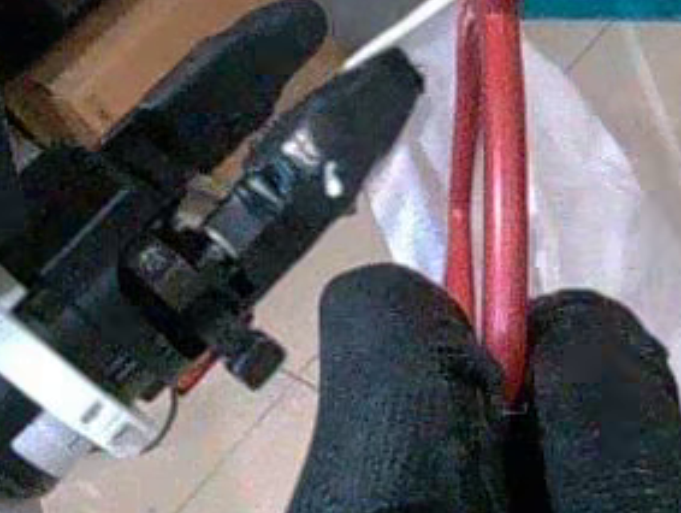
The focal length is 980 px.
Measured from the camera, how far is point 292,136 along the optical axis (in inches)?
8.40

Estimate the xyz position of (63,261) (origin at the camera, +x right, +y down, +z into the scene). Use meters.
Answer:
(-0.058, 0.001, 0.211)

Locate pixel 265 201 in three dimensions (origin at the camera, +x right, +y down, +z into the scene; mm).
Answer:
(-16, -12, 217)

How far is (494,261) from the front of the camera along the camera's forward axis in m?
0.09

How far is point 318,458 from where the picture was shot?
7.1 centimetres

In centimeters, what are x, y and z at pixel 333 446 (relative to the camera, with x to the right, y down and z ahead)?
(0.0, 1.3, 7.0)

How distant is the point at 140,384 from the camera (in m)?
0.22

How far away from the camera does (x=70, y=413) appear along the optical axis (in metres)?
0.21

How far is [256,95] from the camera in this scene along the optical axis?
0.871 ft

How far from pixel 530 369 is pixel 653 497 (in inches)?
0.77

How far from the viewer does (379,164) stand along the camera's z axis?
0.22 meters

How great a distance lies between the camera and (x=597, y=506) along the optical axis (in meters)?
0.06

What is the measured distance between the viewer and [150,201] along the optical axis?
0.723ft
